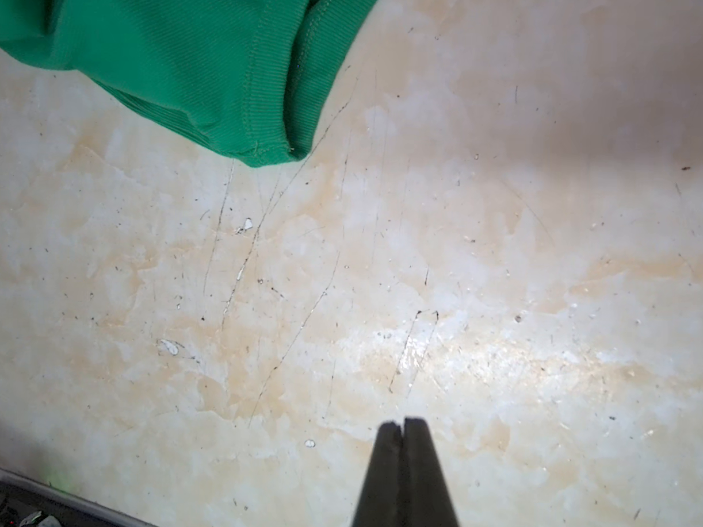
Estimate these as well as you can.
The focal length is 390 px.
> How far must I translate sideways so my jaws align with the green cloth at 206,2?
About 10.1 cm left, I think.
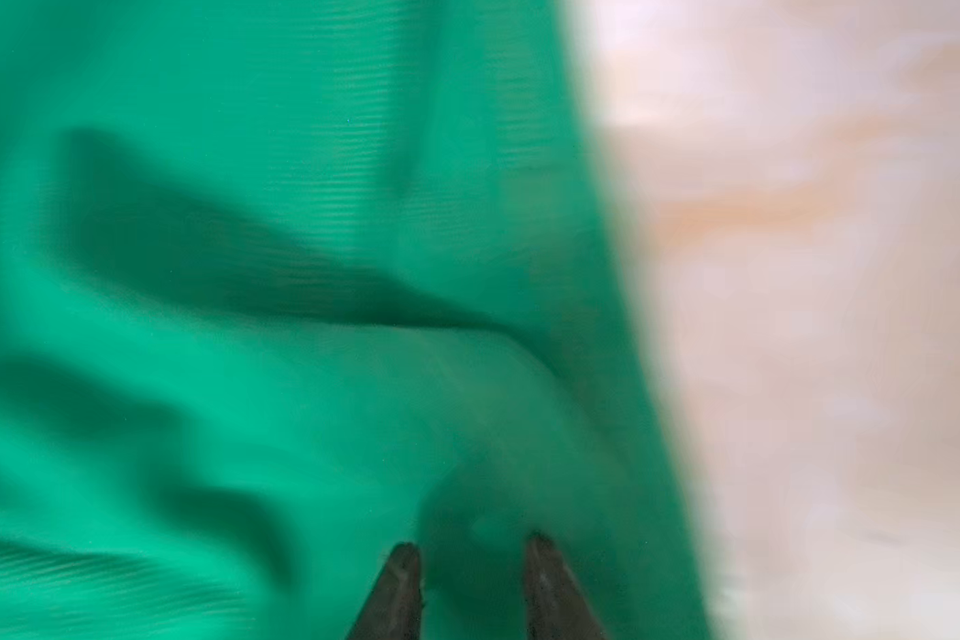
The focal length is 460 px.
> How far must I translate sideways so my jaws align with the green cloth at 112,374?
About 7.6 cm left, I think.
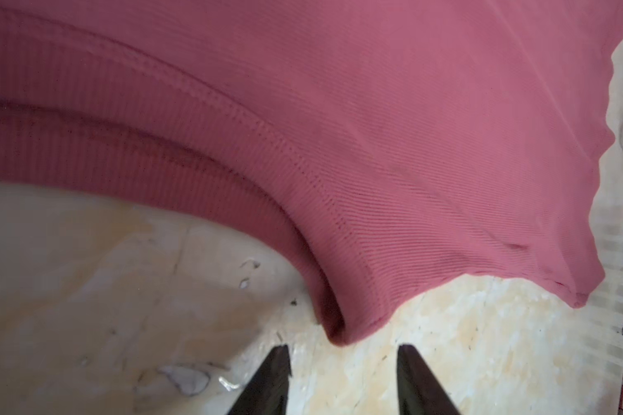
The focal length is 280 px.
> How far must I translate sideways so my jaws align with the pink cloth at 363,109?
About 1.0 cm right, I think.
